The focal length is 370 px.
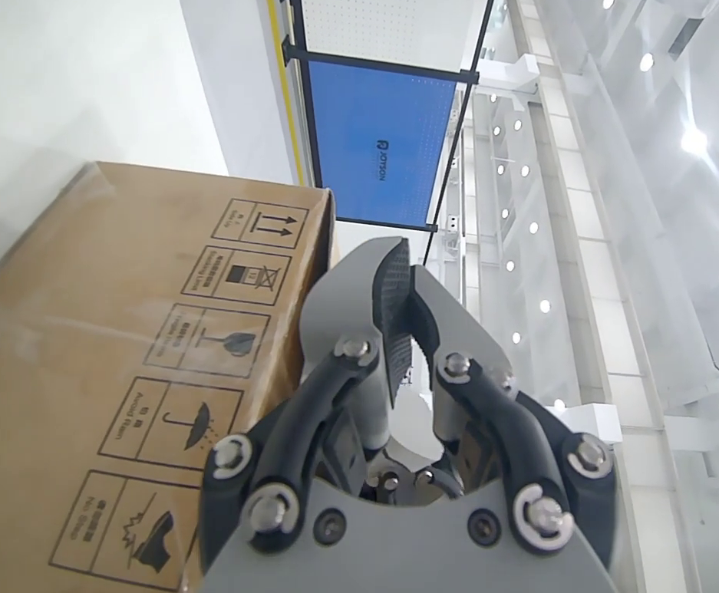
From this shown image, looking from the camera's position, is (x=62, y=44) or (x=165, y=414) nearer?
(x=165, y=414)

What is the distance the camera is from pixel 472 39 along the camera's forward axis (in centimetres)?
187.1

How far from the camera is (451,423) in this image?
9.1 centimetres

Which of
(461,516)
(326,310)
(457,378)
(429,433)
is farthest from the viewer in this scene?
(429,433)

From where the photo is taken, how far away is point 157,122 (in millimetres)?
314

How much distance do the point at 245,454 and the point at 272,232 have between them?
0.16 meters

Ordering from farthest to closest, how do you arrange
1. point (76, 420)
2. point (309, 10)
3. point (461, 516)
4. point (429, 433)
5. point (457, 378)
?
1. point (309, 10)
2. point (429, 433)
3. point (76, 420)
4. point (457, 378)
5. point (461, 516)

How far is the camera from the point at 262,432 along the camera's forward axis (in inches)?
3.31

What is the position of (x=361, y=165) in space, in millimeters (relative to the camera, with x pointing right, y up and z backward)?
(10, 1017, -2795)

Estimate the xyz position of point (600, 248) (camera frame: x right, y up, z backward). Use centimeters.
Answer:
(306.2, 60.4, -428.3)

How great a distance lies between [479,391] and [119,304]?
0.602ft

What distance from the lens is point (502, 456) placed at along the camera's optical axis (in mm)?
70

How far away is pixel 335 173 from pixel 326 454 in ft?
9.96

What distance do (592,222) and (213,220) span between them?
5.27m

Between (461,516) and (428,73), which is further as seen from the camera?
(428,73)

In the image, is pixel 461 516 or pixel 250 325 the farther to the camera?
pixel 250 325

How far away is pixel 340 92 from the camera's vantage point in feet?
7.66

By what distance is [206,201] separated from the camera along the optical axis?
0.760ft

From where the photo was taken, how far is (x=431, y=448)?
0.22 meters

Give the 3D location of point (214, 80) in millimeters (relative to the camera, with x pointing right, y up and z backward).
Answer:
(-600, 886, -1499)

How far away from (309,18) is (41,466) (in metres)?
2.47

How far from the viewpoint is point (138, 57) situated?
27.7 cm
